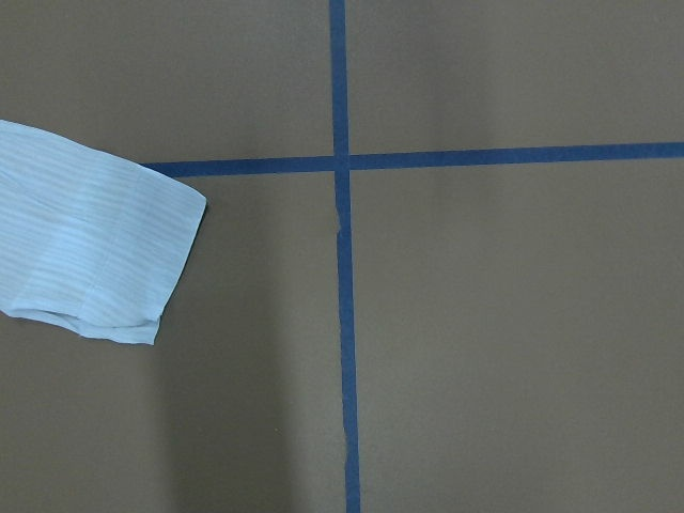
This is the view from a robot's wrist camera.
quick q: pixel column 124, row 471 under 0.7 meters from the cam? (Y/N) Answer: Y
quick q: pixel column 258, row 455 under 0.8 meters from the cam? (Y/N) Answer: Y
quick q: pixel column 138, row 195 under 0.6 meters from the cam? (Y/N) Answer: Y
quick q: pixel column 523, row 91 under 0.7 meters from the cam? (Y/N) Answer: Y
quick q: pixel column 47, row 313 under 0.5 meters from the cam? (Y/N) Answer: Y
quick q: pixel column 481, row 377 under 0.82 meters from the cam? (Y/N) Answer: Y
